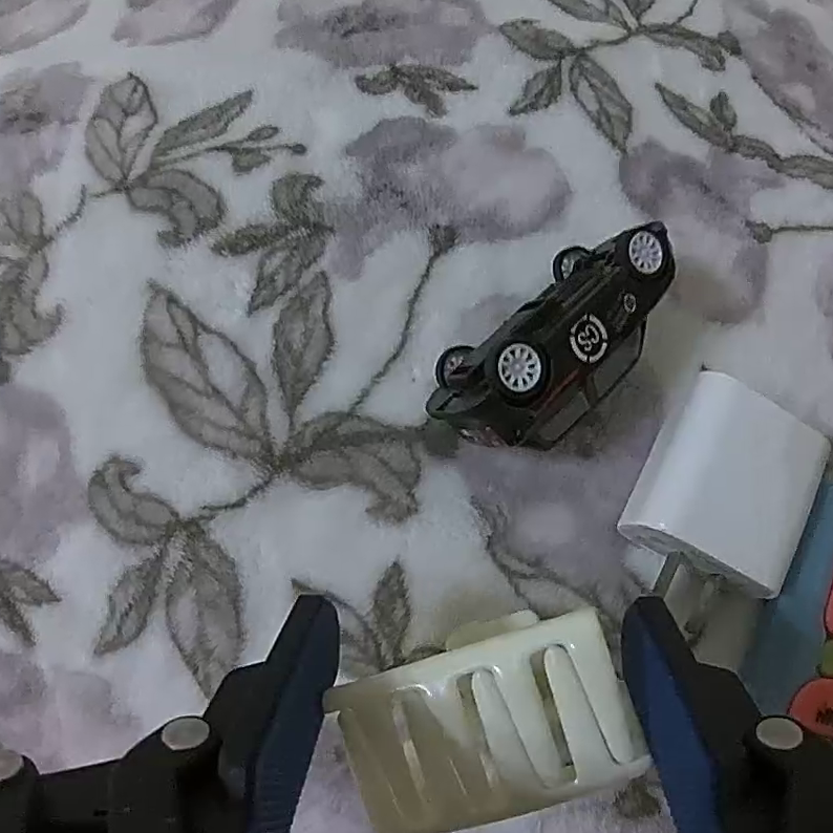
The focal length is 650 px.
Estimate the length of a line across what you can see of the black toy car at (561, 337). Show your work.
Real span ≈ 2.8 cm
Opposite edges: (530, 301), (608, 392)
Apparent span = √((608 - 530)² + (392 - 301)²) = 120 px
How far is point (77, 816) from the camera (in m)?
0.061
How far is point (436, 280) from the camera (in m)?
0.170
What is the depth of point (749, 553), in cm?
13.8
